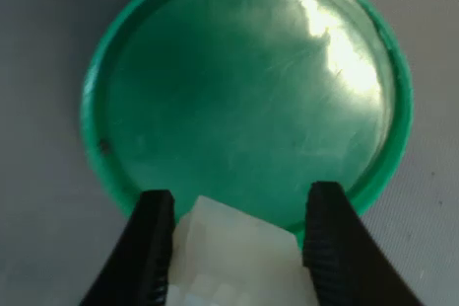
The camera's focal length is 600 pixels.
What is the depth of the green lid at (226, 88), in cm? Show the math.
Real size ≈ 8.8 cm
Opposite edges: (89, 66), (411, 119)
Apparent size = √((411 − 89)² + (119 − 66)²) = 326 px
Depth = focal length × real size ÷ apparent size = 600 × 8.8 ÷ 326 = 16.2 cm
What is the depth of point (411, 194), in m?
0.174
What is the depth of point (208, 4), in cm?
15.1
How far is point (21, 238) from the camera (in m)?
0.172
